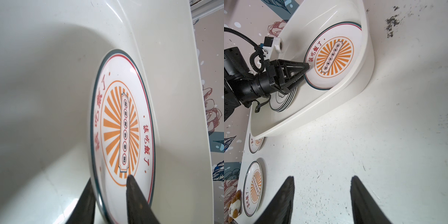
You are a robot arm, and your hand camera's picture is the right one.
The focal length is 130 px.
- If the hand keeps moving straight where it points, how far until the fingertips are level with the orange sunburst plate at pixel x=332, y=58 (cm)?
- The gripper's remaining advance to be level with the orange sunburst plate at pixel x=332, y=58 is 29.8 cm.
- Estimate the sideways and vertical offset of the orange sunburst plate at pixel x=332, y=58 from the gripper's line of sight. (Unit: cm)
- Pointing the fingers straight at the orange sunburst plate at pixel x=332, y=58 calls for a shift of 3.3 cm to the right and 5.2 cm up.
